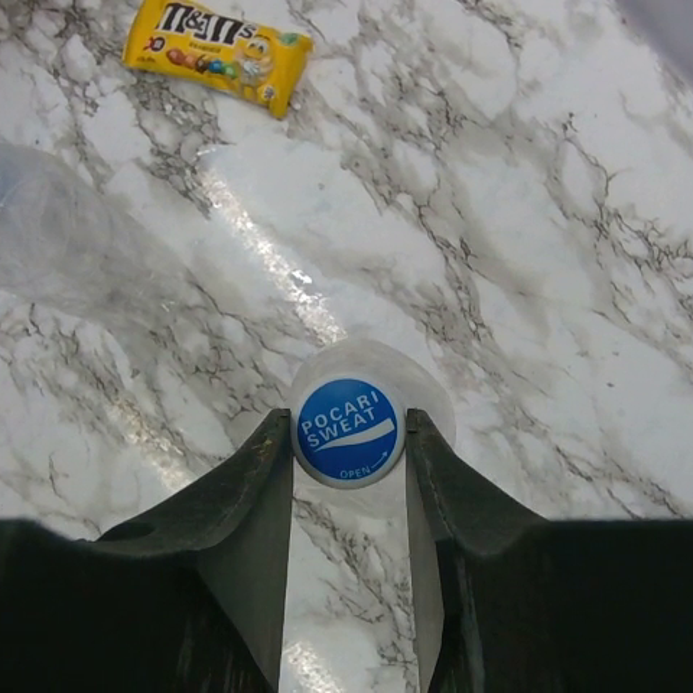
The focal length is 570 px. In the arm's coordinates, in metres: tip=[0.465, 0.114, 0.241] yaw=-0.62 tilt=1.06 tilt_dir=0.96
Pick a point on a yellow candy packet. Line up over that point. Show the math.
Yellow candy packet: pixel (215, 54)
Going straight down, the gripper lands at: (351, 424)
Error right in the image ~ -0.107 m
Error up in the image ~ 0.268 m
Image right, in the arm's axes = (cos(yaw), sin(yaw)) = (cos(-0.62), sin(-0.62)) = (0.814, -0.581)
Image up, in the arm's axes = (-sin(yaw), cos(yaw)) = (0.581, 0.814)
Move = error right * image right + error up * image up = -0.107 * (0.814, -0.581) + 0.268 * (0.581, 0.814) = (0.069, 0.280) m
New position = tip + move = (0.465, 0.114) + (0.069, 0.280) = (0.534, 0.394) m
Length of the move = sqrt(0.069**2 + 0.280**2) = 0.288 m
Lined up to begin with (within 0.02 m)? 0.288 >= 0.02, so no
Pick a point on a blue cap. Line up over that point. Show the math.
Blue cap: pixel (350, 430)
Going straight down, the gripper lands at: (351, 424)
Error right in the image ~ 0.001 m
Error up in the image ~ -0.003 m
Image right, in the arm's axes = (cos(yaw), sin(yaw)) = (cos(-0.62), sin(-0.62)) = (0.814, -0.581)
Image up, in the arm's axes = (-sin(yaw), cos(yaw)) = (0.581, 0.814)
Move = error right * image right + error up * image up = 0.001 * (0.814, -0.581) + (-0.003) * (0.581, 0.814) = (-0.001, -0.003) m
New position = tip + move = (0.465, 0.114) + (-0.001, -0.003) = (0.464, 0.111) m
Length of the move = sqrt((-0.001)**2 + (-0.003)**2) = 0.003 m
Lined up to begin with (within 0.02 m)? 0.003 < 0.02, so yes
